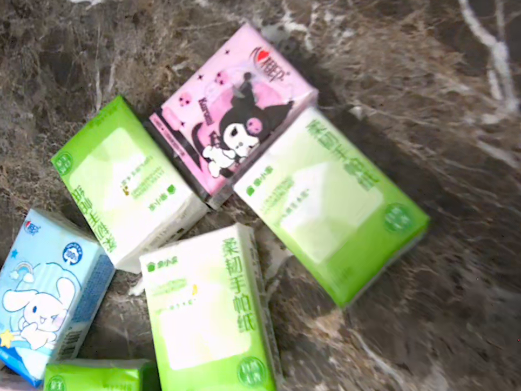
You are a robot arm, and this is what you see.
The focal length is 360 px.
Toward which side of the frame must the green-and-white pack at pixel x=328, y=202 be moved to get to the blue pack at pixel x=40, y=307? Say left or right. -> Left.
relative to the green-and-white pack at pixel x=328, y=202, is the blue pack at pixel x=40, y=307 down or up in the photo -> Down.
Does the green-and-white pack at pixel x=328, y=202 come in narrower than 0.066 m? Answer yes or no. -> Yes.
